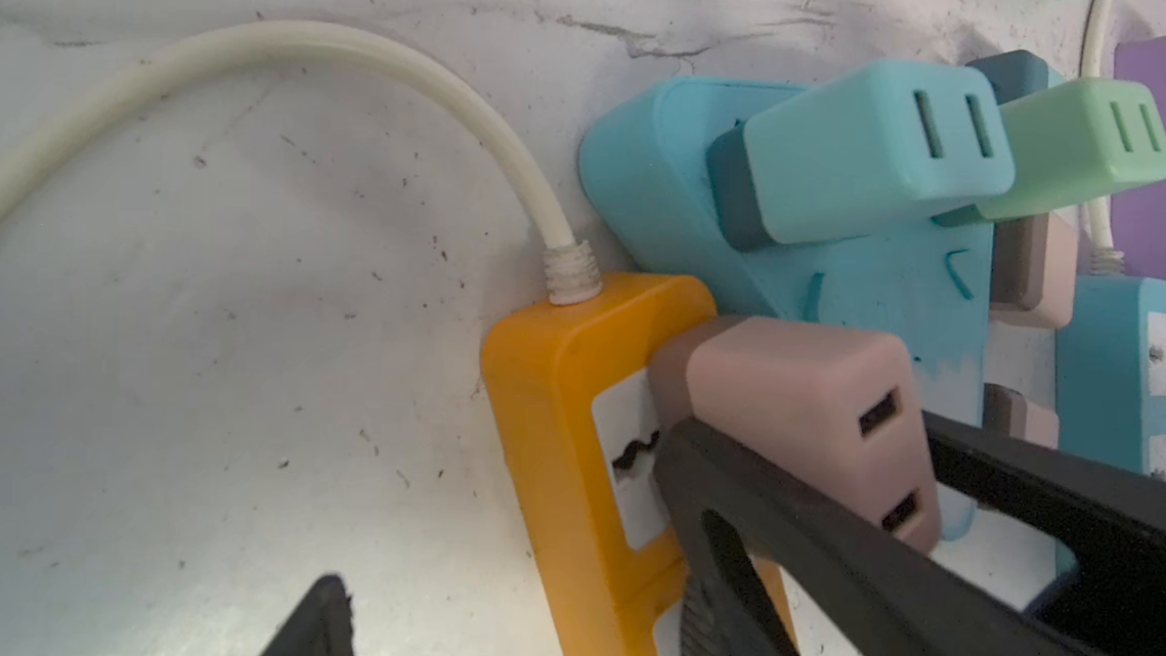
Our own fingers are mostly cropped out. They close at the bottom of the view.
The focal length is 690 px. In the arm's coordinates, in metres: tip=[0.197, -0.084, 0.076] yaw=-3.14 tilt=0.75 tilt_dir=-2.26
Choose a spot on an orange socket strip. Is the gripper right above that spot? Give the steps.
Orange socket strip: pixel (561, 356)
Spot straight below the gripper: (371, 499)
Offset right in the image ≈ 0.029 m
Offset up in the image ≈ 0.030 m
Image right, in the arm's axes = (cos(yaw), sin(yaw)) = (cos(-3.14), sin(-3.14)) = (-1.000, -0.002)
Image up, in the arm's axes = (-sin(yaw), cos(yaw)) = (0.002, -1.000)
Move = offset right × image right + offset up × image up = 0.029 × (-1.000, -0.002) + 0.030 × (0.002, -1.000) = (-0.029, -0.030) m
Target = tip + move = (0.197, -0.084) + (-0.029, -0.030) = (0.168, -0.114) m
Length of the move = √((-0.029)² + (-0.030)²) = 0.042 m
Lined up (within 0.02 m)? 0.042 ≥ 0.02, so no
